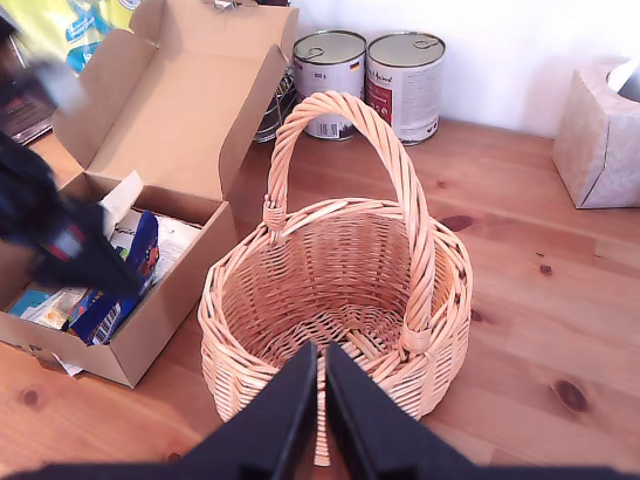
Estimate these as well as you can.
Judging by depth only, is point (1, 457) nearer to the viewer than point (349, 472)? Answer: No
What's the distance between the woven basket at (341, 280) and the tissue box at (614, 139)? Answer: roughly 32.2cm
Which has the larger distance to the camera, point (596, 408) or point (254, 89)? Answer: I think point (254, 89).
Camera distance of the tissue box at (614, 139)? Answer: That's 55.9cm.
What's the z-distance of the woven basket at (341, 280) from the camera? Answer: Close to 51.7cm.
